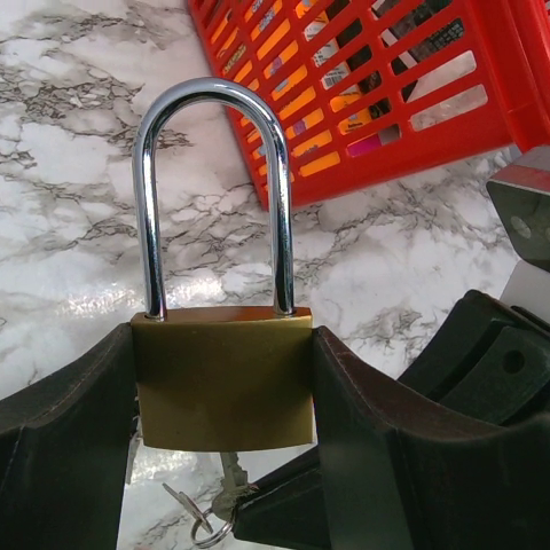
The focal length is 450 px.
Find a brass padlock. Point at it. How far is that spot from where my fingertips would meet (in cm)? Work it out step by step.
Where the fingertips would meet: at (226, 337), depth ~ 14.9 cm
Brass padlock: at (224, 375), depth ~ 13.9 cm
Ahead = object depth - fingertip depth = 13.9 - 14.9 = -1.0 cm
Right of the fingertips ~ 0.0 cm
Down from the fingertips ~ 1.1 cm
Straight-line distance = sqrt(ahead**2 + right**2 + down**2) = sqrt((-1.0)**2 + 0.0**2 + 1.1**2) = 1.5 cm
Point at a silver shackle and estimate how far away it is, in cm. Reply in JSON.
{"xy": [198, 91], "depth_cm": 12.4}
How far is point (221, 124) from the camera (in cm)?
38.1
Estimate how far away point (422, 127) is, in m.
0.245
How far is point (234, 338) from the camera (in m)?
0.136
